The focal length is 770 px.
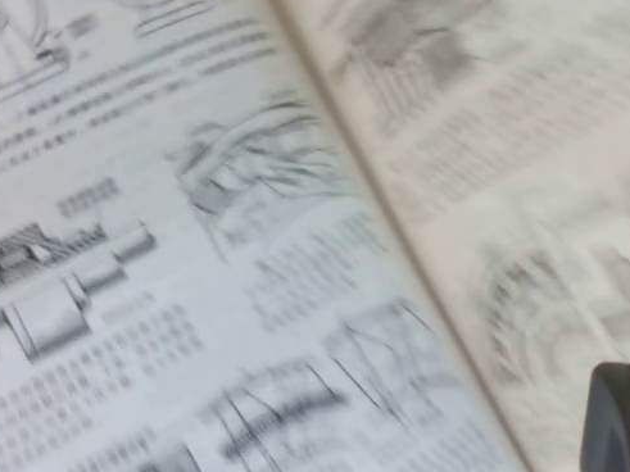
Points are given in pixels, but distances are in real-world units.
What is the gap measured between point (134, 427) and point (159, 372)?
0.055 feet

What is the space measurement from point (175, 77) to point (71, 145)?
0.037 metres

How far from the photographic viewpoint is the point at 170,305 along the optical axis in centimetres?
23.1

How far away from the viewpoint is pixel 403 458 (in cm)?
22.9

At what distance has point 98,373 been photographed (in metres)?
0.228

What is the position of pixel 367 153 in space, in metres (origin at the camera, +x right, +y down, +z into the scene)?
(0.018, -0.028, 0.259)

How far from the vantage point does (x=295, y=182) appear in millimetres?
242

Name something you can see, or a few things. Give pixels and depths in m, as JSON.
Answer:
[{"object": "printed pages", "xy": [198, 228], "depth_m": 0.234}]

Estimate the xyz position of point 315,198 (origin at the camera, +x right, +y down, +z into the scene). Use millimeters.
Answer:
(0, -12, 242)

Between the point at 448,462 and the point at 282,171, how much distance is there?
0.102 meters

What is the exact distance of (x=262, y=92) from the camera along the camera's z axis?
0.248 meters

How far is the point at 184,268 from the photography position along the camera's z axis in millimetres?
232

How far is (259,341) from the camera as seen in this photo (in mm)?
230

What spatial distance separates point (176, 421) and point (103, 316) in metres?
0.037

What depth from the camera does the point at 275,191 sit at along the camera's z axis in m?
0.239
